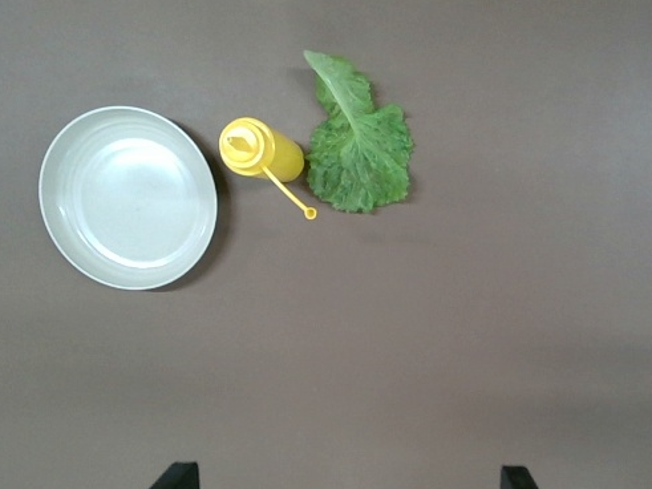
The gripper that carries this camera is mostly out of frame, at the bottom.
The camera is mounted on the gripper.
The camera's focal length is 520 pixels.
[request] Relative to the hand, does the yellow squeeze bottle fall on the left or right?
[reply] left
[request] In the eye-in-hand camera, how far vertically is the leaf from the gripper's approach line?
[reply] up 16.1 cm
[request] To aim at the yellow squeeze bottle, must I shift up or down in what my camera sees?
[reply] up
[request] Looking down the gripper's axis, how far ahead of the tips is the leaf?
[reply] ~40.4 cm
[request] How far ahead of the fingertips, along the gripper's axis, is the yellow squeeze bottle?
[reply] ~27.7 cm
